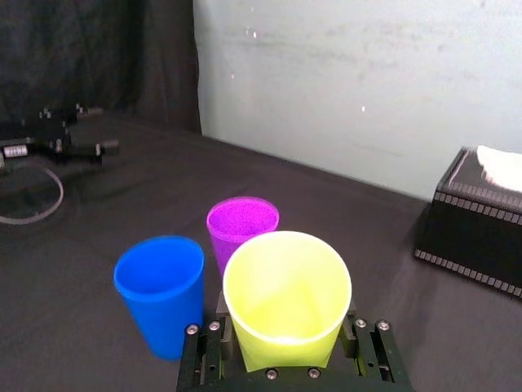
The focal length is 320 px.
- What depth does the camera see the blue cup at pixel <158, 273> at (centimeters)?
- About 26.9 centimeters.
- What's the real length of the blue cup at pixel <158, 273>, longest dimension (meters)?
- I'd guess 0.092 meters.
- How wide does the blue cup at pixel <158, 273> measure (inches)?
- That'd be about 2.2 inches.
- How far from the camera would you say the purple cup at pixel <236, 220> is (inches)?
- It's about 12.5 inches away.
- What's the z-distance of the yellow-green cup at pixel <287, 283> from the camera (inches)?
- Roughly 7.1 inches from the viewpoint.
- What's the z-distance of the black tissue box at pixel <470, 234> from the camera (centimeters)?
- 30.7 centimeters or so.
